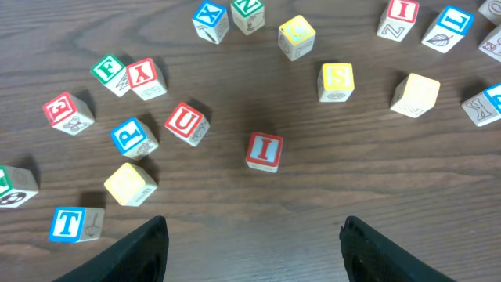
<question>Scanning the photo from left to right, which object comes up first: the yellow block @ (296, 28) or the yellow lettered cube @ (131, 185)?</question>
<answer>the yellow lettered cube</answer>
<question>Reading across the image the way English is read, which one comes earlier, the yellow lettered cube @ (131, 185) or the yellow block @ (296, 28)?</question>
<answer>the yellow lettered cube</answer>
